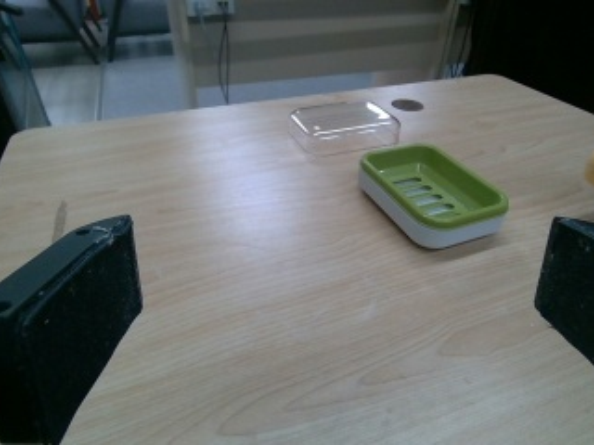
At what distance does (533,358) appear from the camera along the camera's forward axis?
0.868 feet

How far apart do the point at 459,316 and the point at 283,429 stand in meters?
0.150

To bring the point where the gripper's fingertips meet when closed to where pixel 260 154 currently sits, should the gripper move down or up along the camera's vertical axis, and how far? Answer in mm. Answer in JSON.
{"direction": "up", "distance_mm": 84}

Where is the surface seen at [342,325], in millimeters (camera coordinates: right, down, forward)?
(32, 73, 285)

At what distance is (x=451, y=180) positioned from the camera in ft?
1.309

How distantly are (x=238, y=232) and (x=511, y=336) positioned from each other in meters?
0.231

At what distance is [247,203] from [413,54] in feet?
4.760

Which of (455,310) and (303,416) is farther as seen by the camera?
(455,310)

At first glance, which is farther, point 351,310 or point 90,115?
point 90,115

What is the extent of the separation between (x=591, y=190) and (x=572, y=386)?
0.273m

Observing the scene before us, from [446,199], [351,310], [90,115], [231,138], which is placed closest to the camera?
[351,310]

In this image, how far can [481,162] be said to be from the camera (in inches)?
18.89

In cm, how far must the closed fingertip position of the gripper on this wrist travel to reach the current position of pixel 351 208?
29.1

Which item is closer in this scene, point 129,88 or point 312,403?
point 312,403

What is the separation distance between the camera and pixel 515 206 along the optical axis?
0.405 m

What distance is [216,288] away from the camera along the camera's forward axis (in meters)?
0.312

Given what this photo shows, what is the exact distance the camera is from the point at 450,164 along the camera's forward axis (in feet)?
1.321

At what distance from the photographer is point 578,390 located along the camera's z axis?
0.247 metres

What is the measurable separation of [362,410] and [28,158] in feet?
1.528

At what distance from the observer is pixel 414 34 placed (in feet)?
5.088

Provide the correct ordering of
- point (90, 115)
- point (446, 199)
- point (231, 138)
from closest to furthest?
point (446, 199) → point (231, 138) → point (90, 115)

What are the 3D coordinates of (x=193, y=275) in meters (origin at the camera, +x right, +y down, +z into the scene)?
(-0.083, 0.042, 0.322)

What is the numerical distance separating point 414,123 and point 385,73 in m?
1.157

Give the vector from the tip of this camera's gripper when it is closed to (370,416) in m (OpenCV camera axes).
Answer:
(0.033, 0.111, 0.122)

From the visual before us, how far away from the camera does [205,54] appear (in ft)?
4.652

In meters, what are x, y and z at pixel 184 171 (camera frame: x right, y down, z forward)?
(-0.127, -0.057, 0.453)

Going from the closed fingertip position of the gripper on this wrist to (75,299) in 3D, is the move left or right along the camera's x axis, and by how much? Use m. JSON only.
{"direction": "left", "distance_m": 0.048}
